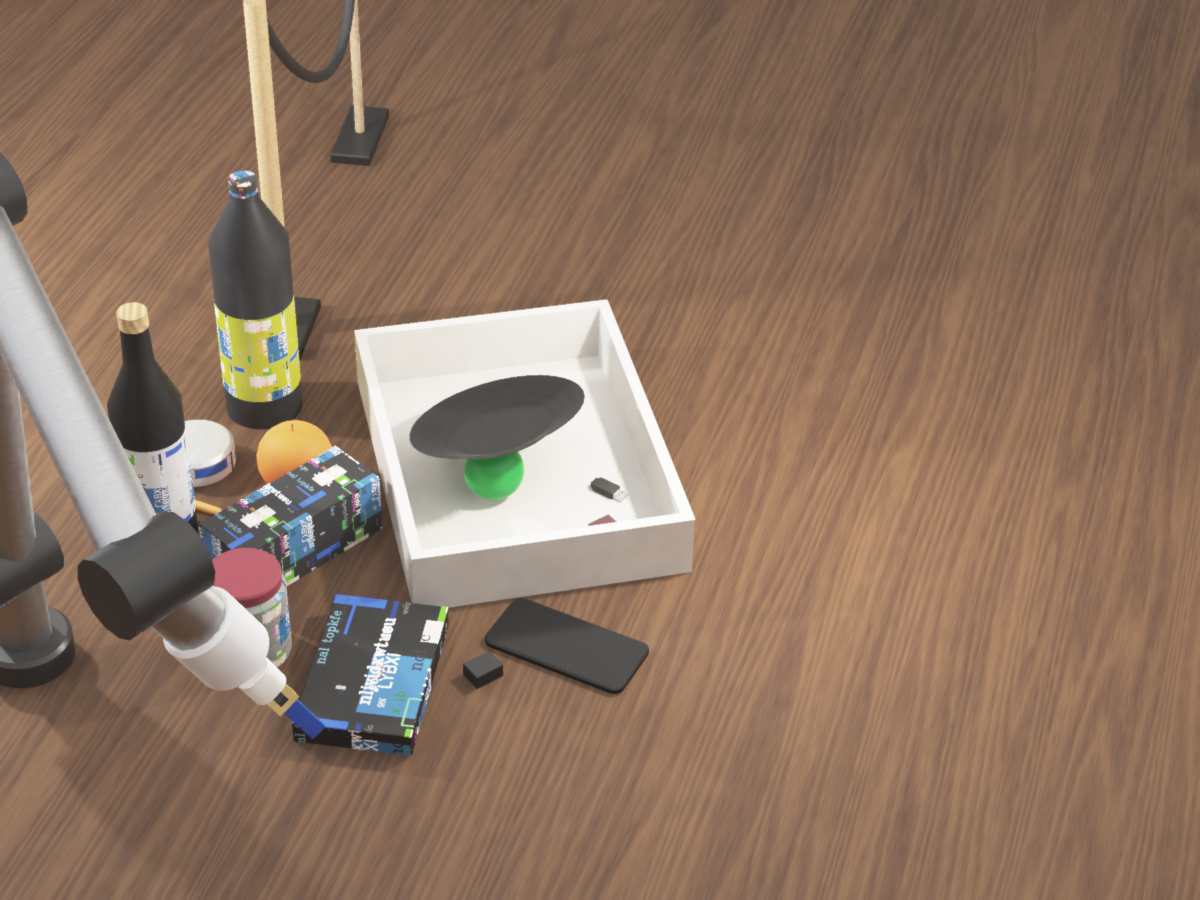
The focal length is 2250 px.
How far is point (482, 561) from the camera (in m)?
2.322
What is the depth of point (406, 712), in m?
2.198
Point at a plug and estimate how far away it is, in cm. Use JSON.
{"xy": [608, 489], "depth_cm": 248.3}
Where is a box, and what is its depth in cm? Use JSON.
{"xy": [302, 515], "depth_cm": 234.7}
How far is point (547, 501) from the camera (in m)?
2.481
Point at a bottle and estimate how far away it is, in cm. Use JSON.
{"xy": [255, 309], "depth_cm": 246.5}
